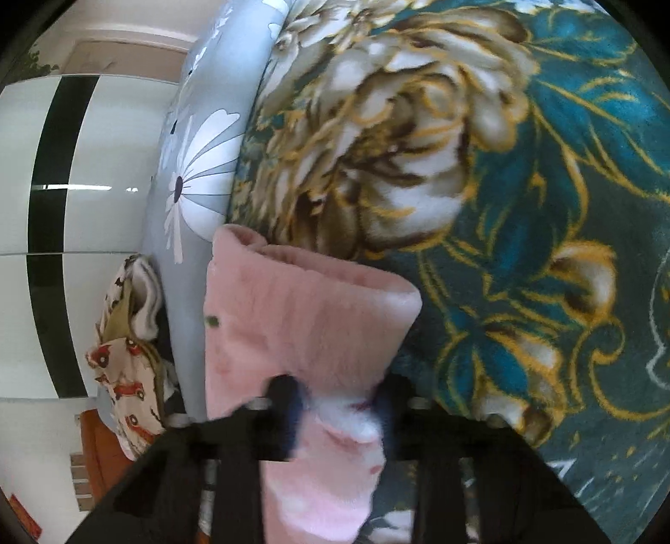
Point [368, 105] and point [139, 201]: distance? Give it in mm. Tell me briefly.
roughly 1755 mm
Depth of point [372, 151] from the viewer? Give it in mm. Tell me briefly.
Depth: 148 mm.
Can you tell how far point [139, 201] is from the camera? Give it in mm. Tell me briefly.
Somewhere near 1288 mm.
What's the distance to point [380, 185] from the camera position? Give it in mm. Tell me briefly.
I'd estimate 145 mm.
